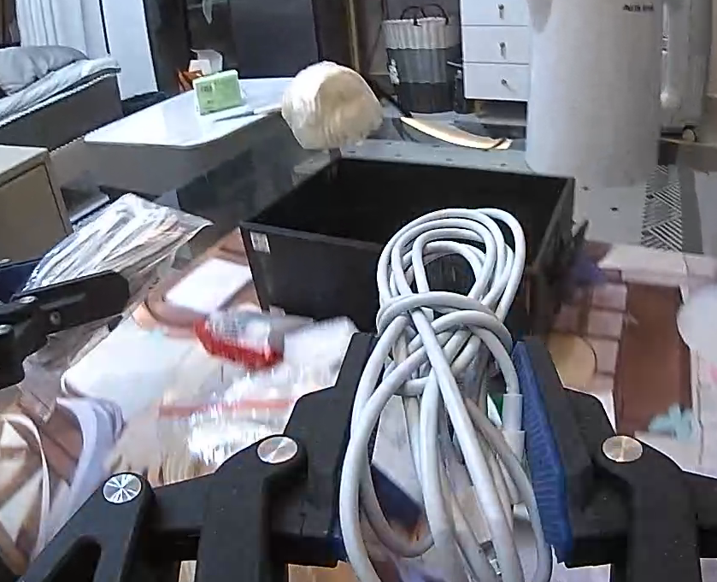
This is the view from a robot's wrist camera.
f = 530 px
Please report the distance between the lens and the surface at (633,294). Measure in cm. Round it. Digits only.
32
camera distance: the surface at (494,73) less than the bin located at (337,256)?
no
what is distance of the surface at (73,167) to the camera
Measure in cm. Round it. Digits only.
177
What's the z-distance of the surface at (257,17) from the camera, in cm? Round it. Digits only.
228
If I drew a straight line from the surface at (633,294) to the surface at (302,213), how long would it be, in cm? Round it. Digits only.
23
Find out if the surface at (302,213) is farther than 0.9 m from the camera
no
